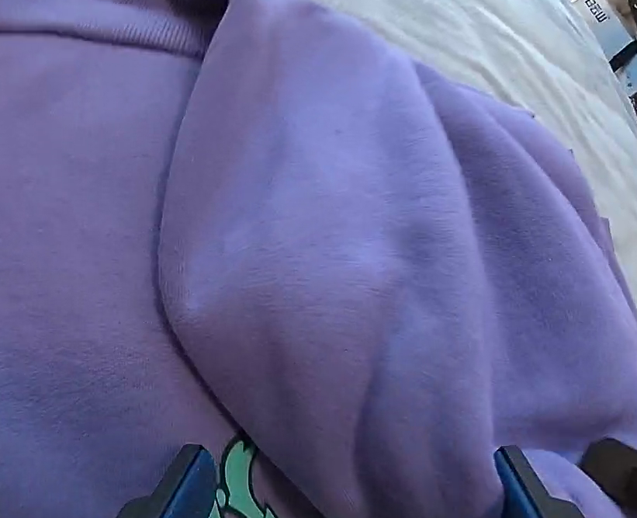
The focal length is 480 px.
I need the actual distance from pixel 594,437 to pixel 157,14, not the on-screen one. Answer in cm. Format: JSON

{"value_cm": 23.9}

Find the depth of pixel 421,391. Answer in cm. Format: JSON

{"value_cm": 11.3}

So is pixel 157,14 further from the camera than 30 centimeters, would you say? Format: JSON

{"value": false}

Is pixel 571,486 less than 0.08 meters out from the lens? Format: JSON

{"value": false}

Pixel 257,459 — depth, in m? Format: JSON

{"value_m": 0.127}

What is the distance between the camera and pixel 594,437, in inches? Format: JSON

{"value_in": 5.8}

